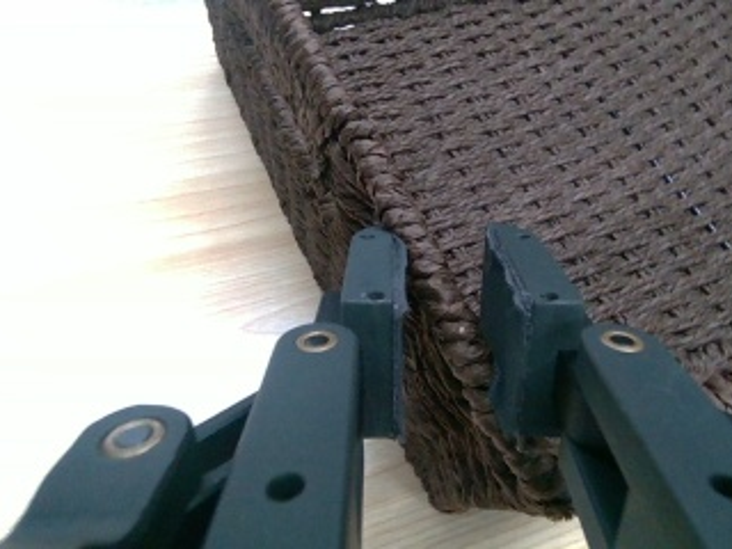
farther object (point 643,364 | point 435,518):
Point 435,518
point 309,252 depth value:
21.3 cm
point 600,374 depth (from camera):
6.6 cm
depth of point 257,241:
22.9 cm
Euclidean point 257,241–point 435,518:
13.7 cm
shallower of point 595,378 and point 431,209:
Point 595,378
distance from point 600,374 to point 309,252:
15.8 cm
